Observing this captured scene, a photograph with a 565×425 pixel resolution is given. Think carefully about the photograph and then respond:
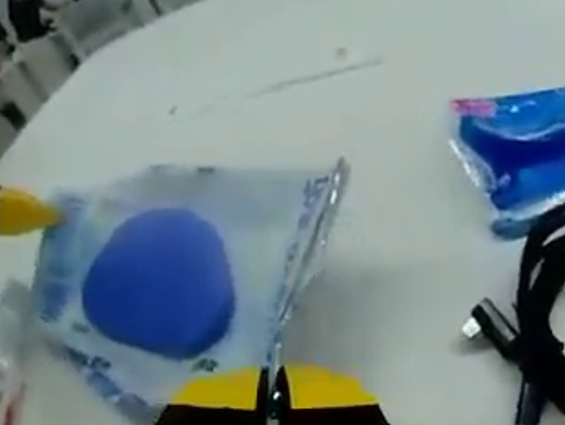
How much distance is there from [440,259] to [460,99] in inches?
5.59

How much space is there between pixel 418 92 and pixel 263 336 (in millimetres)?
230

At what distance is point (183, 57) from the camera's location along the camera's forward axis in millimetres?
556

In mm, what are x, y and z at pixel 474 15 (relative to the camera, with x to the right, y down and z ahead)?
(209, -207, 337)

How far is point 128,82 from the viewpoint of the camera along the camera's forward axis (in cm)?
58.7

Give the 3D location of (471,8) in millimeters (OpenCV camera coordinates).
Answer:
(215, -224, 351)

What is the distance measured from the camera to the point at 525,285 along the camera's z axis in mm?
138

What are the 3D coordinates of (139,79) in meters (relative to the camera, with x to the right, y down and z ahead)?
(-0.233, -0.217, 0.573)

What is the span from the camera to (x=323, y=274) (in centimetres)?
20.8

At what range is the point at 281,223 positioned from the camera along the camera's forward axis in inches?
6.49

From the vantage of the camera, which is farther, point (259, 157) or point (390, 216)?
point (259, 157)

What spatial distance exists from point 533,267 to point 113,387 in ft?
0.688

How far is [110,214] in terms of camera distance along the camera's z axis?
21.7cm

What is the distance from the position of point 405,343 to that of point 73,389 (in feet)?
0.675

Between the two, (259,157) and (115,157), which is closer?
(259,157)

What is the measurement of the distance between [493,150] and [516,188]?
25mm

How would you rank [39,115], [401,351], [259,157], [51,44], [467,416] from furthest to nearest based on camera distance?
[51,44] → [39,115] → [259,157] → [401,351] → [467,416]

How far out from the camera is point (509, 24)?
0.305 m

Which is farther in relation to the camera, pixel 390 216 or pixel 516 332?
pixel 390 216

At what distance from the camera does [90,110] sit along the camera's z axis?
0.576 meters

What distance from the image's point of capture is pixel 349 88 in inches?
12.66

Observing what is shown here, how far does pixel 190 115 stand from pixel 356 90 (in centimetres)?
18.3

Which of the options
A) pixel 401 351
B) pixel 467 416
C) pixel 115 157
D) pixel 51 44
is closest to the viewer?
pixel 467 416
